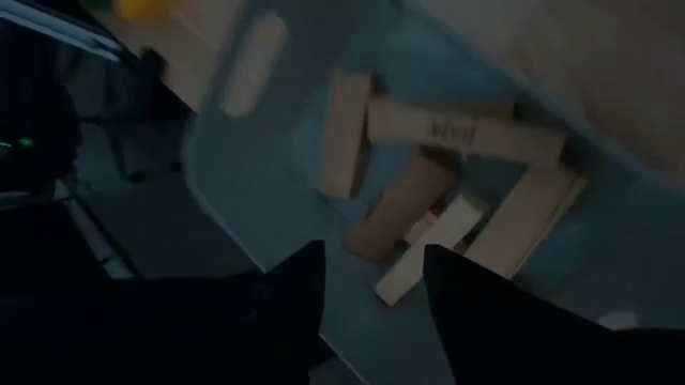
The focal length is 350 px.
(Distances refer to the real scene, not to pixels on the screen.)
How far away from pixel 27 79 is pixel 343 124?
0.439 m

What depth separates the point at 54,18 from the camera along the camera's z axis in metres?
0.316

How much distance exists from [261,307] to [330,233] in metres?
0.161

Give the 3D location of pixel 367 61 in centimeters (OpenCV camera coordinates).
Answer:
(1.3, -7.9, 20.8)

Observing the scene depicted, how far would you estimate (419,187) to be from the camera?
0.182 m

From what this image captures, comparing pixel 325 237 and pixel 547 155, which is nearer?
pixel 547 155

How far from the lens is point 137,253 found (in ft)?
6.321

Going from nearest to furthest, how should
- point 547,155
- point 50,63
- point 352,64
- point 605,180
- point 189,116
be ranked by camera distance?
point 547,155 → point 605,180 → point 352,64 → point 189,116 → point 50,63

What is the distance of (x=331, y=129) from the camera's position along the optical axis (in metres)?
0.214

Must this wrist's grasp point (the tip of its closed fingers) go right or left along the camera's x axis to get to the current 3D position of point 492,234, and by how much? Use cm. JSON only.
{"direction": "right", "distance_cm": 6.1}

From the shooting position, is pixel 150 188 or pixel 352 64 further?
pixel 150 188

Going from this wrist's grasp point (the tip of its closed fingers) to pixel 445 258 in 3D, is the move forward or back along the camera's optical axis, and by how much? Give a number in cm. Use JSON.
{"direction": "back", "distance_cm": 1.8}

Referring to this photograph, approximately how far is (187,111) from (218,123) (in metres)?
0.140

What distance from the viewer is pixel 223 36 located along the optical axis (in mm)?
264

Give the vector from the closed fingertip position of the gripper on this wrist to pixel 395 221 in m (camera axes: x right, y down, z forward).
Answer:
(0.017, -0.003, 0.087)

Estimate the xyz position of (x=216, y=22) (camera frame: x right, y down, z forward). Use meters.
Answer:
(-0.099, -0.131, 0.264)

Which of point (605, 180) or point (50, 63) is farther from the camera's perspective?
point (50, 63)

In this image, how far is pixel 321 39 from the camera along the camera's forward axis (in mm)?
190

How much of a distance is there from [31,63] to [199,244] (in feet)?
4.228

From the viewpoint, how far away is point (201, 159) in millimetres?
191

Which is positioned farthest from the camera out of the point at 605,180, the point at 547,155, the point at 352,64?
the point at 352,64

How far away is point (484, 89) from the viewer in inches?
7.08

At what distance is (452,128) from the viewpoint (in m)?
0.151

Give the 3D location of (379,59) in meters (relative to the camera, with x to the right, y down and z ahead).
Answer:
(0.020, -0.079, 0.204)

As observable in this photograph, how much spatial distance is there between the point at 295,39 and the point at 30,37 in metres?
0.375

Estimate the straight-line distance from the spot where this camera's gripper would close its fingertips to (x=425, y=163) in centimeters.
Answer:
8.2

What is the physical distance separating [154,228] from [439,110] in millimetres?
1921
